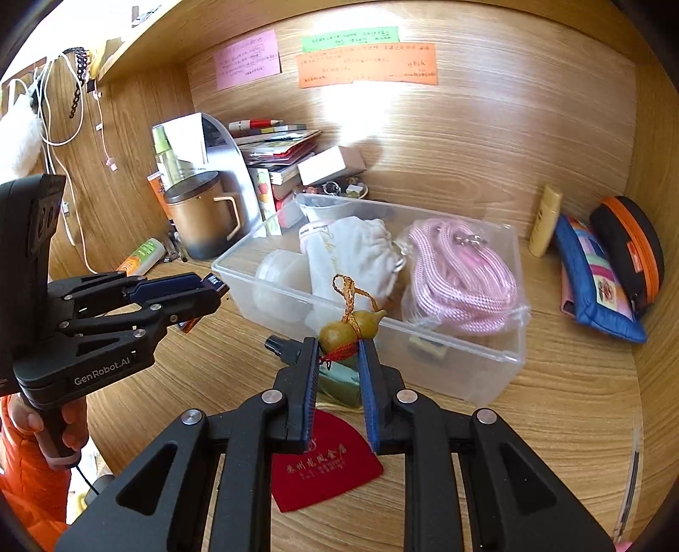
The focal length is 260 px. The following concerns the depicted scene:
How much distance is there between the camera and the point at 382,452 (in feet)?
0.212

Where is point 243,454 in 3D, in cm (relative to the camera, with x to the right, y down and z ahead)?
(-2.2, 4.2, 5.2)

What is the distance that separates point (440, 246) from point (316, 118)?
0.306 m

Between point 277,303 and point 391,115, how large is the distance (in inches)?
11.87

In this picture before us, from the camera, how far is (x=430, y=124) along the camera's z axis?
29.6cm

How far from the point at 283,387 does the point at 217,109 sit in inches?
21.08

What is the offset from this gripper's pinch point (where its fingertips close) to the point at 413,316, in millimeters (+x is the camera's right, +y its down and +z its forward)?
(48, -16, 28)

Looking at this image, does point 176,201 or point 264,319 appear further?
point 176,201

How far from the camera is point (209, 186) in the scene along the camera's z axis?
0.310 m

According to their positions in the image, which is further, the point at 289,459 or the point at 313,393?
the point at 289,459

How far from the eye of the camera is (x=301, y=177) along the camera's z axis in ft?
1.155

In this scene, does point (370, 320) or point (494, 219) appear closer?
point (370, 320)

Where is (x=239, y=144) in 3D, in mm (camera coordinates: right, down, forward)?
(-145, -211, 342)

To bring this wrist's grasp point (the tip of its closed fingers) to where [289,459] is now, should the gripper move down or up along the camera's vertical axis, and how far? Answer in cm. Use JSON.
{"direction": "down", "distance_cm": 8.4}

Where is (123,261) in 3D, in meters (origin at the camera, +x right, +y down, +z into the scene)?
(-0.388, -0.039, 0.364)

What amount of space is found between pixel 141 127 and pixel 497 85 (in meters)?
0.571

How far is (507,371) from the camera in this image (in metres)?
0.126

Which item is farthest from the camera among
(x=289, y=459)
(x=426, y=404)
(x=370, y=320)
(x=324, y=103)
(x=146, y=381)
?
(x=324, y=103)

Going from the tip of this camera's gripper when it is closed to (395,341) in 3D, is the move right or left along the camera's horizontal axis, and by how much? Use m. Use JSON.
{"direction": "right", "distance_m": 0.038}

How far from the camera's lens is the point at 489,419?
61 mm

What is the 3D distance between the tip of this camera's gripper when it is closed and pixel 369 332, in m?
0.020

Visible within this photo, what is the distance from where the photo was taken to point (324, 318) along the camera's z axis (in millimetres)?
186

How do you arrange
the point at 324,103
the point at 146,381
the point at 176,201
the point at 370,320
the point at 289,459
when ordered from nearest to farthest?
the point at 370,320 → the point at 289,459 → the point at 146,381 → the point at 176,201 → the point at 324,103

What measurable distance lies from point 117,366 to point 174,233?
0.444 meters

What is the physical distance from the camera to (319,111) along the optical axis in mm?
345

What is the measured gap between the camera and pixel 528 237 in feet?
1.061

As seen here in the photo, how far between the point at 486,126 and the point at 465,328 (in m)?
0.290
